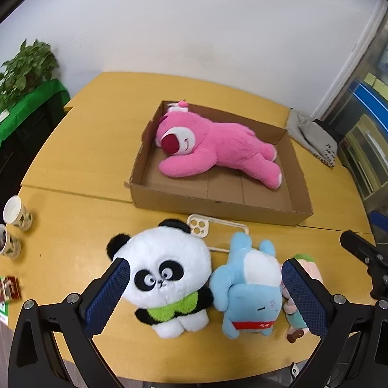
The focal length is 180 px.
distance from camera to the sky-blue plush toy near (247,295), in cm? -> approximately 26.9 centimeters
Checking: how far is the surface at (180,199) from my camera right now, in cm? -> approximately 36.2 centimeters
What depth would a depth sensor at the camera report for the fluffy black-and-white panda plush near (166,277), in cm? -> approximately 23.7 centimeters
